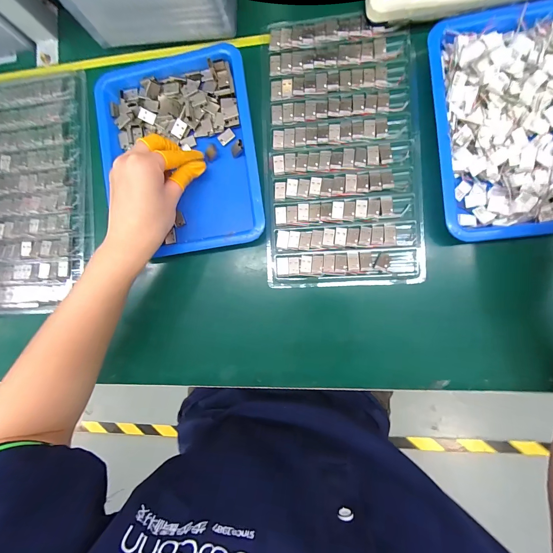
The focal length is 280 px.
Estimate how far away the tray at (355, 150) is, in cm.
30.0
